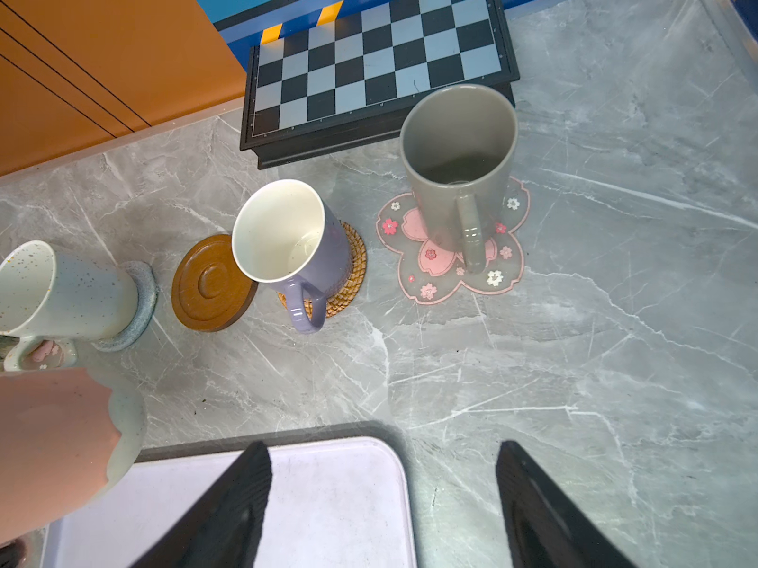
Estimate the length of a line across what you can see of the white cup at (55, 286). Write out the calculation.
Actual size ≈ 10.2 cm
Opposite edges: (40, 241), (73, 340)
Apparent size = √((73 - 40)² + (340 - 241)²) = 104 px
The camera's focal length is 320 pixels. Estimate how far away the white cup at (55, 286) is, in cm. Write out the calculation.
Depth = focal length · actual size / apparent size = 320 · 10.2 / 104 = 31.4 cm
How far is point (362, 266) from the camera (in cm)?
33.3
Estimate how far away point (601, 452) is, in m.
0.244
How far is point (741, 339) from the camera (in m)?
0.243
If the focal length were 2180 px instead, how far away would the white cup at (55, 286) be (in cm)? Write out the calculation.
Depth = focal length · actual size / apparent size = 2180 · 10.2 / 104 = 213.8 cm
